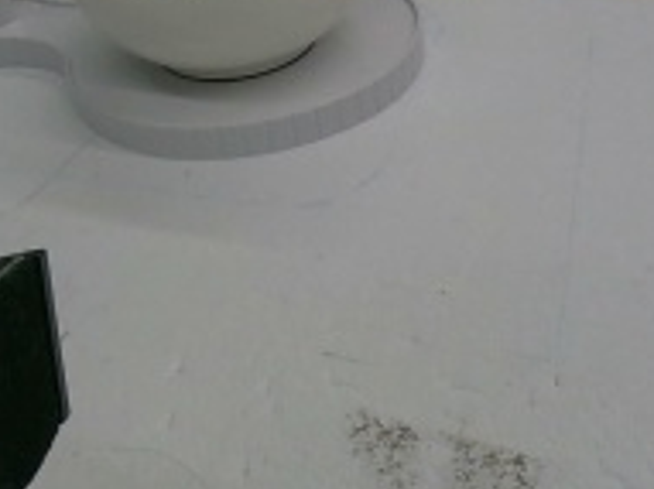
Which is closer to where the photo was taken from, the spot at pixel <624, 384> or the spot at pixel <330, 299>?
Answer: Pretty sure it's the spot at pixel <624, 384>.
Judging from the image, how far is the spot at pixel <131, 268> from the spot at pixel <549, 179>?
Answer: Around 15.3 centimeters, point to point.
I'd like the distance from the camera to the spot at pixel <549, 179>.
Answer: I'd say 27.3 centimeters.
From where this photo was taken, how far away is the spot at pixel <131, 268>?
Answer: I'd say 25.7 centimeters.
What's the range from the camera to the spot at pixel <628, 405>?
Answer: It's about 19.8 centimeters away.
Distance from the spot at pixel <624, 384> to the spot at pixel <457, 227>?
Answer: 7.9 centimeters or so.
